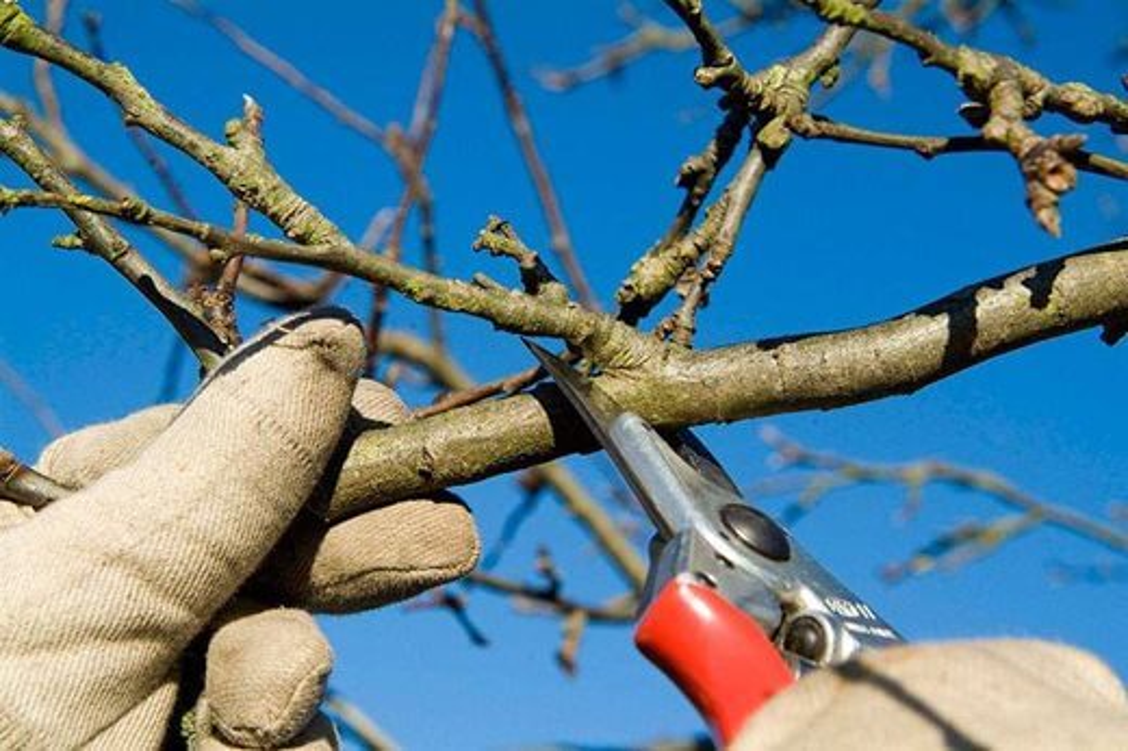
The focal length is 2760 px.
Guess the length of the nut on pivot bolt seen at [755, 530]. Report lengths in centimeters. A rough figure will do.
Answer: 2 centimetres.
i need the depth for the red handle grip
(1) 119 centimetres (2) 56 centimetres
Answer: (2)
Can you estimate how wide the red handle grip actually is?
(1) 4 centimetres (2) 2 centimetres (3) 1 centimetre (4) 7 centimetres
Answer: (2)
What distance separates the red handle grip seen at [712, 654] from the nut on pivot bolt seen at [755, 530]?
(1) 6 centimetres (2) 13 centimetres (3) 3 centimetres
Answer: (1)
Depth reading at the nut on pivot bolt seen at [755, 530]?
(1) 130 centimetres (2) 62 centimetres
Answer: (2)
